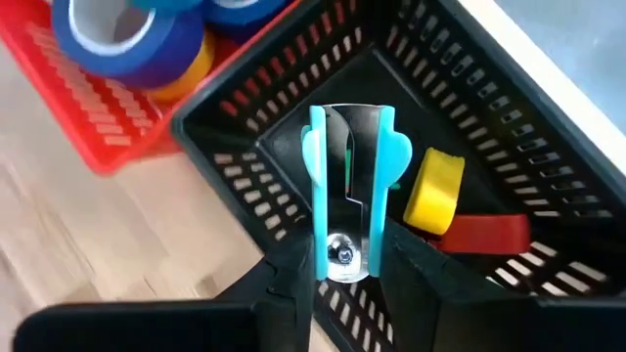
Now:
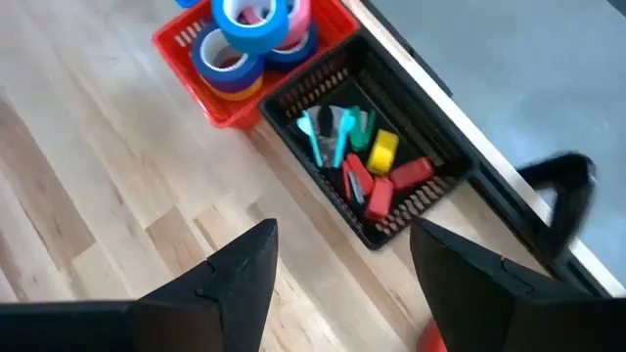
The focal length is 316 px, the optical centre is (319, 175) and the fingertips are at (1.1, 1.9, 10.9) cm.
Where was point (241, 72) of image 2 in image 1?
[147, 51]
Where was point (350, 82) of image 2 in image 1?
[368, 54]
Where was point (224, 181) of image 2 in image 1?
[160, 237]
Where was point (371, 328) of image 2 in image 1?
out of view
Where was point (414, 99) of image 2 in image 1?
[505, 85]
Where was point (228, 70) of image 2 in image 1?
[123, 50]
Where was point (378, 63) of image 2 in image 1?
[424, 12]
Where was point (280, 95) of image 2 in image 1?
[218, 96]
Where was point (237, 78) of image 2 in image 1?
[142, 63]
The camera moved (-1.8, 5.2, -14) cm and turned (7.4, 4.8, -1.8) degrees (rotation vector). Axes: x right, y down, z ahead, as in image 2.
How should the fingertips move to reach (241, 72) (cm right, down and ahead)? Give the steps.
In image 1: (147, 51)
Lens distortion: small
With the camera's turn undone = (147, 51) rotated by (-7.4, -4.8, 1.8) degrees = (123, 86)
Parallax in x = 123 − 241 = -118 px
Pixels from centre = 123 − 319 = -196 px
Depth = (focal length × move right − pixels from centre × move ahead) ÷ parallax = (316 × (-1.8) − (-196) × (-14)) ÷ (-118) = (-568.8 − 2744) ÷ (-118) = -3312.8 ÷ (-118) = 28.1 cm
Right of the camera = (x − centre x) × depth ÷ focal length = (241 − 319) × 28.1 ÷ 316 = -6.9 cm
Down from the camera = (y − centre y) × depth ÷ focal length = (72 − 175) × 28.1 ÷ 316 = -9.2 cm
From the fingertips = (right, down, depth) − fingertips = (-6.9, -9.2, 28.1) − (1.1, 1.9, 10.9) = (-8.0, -11.1, 17.2) cm
Is that point where the fingertips would close? no
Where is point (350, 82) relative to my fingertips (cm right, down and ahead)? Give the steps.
In image 1: (368, 54)
Lens distortion: small
With the camera's turn undone = (368, 54) rotated by (-7.4, -4.8, 1.8) degrees = (343, 101)
Parallax in y = 101 − 82 = 19 px
Pixels from centre = 101 − 175 = -74 px
Depth = (focal length × move down − pixels from centre × move ahead) ÷ parallax = (316 × 5.2 − (-74) × (-14)) ÷ 19 = (1643.2 − 1036) ÷ 19 = 607.2 ÷ 19 = 32.0 cm
Right of the camera = (x − centre x) × depth ÷ focal length = (350 − 319) × 32.0 ÷ 316 = 3.1 cm
Down from the camera = (y − centre y) × depth ÷ focal length = (82 − 175) × 32.0 ÷ 316 = -9.4 cm
From the fingertips = (right, down, depth) − fingertips = (3.1, -9.4, 32.0) − (1.1, 1.9, 10.9) = (2.0, -11.3, 21.1) cm
Is that point where the fingertips would close? no
